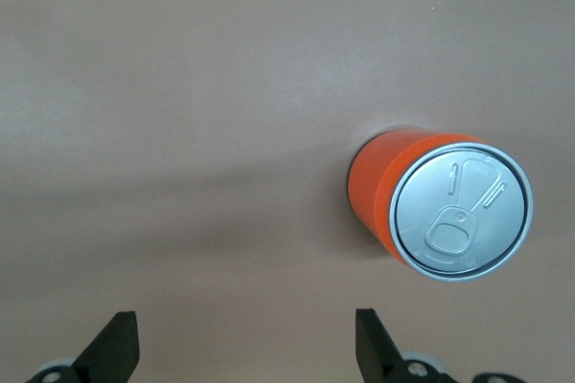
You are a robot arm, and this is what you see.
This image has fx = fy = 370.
Query: how far is the orange can seen at (443, 198) off the gripper centerline, left or right?
Result: Right by 0.208 m
Query: how much up/down does the arm need to go, in the gripper frame, to face the orange can seen at (443, 198) straight on
Result: Up by 0.009 m
Query: In gripper-forward terms, how far away is the orange can seen at (443, 198) from the tips?
Result: About 0.256 m
